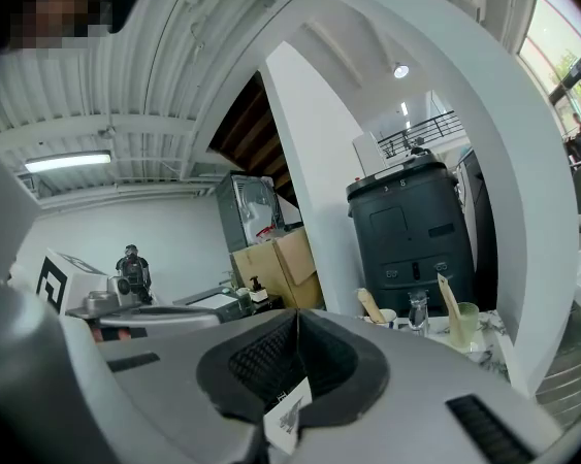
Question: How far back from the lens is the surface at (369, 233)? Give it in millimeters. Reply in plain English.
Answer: Seen from the camera, the surface at (369, 233) lies at a depth of 717 millimetres.

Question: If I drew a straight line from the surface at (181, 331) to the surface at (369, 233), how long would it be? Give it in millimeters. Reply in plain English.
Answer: Measured in 3D, the distance from the surface at (181, 331) to the surface at (369, 233) is 786 millimetres.

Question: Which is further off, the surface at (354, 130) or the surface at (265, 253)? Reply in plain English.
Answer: Of the surface at (354, 130) and the surface at (265, 253), the more remote from the camera is the surface at (354, 130).

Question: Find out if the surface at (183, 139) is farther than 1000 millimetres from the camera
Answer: yes

